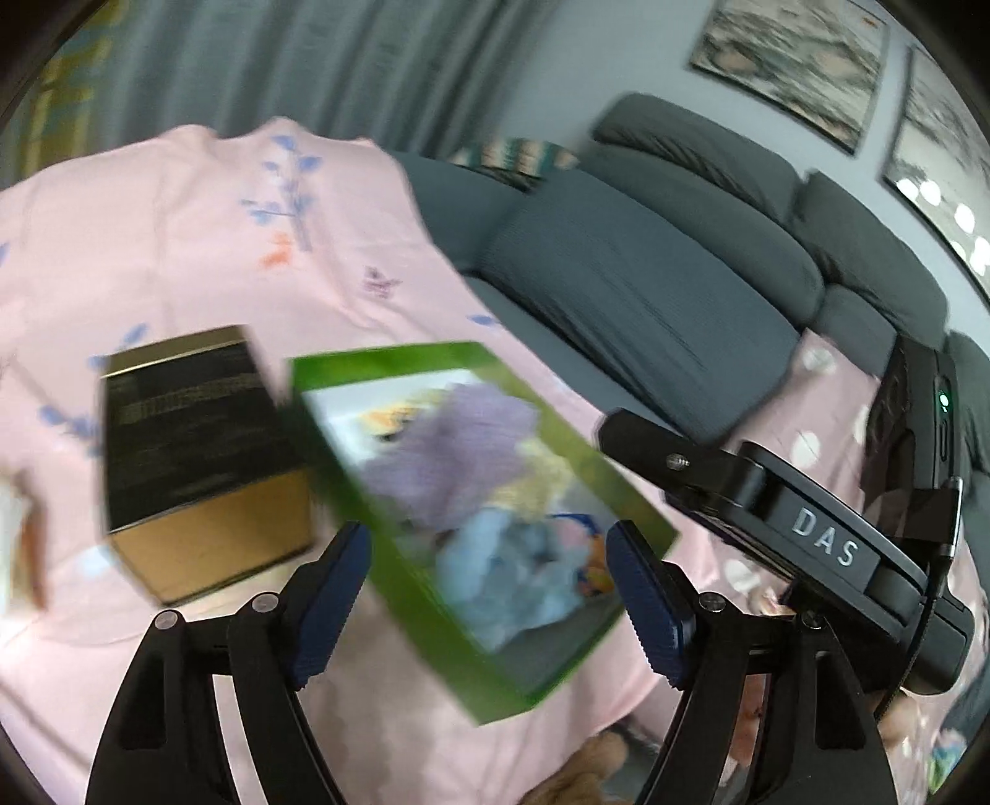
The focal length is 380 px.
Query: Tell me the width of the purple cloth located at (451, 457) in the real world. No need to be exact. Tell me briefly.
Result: Side to side, the width of the purple cloth located at (451, 457) is about 97 mm.
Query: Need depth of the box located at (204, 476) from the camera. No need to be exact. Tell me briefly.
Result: The distance between the lens and the box located at (204, 476) is 144 mm.
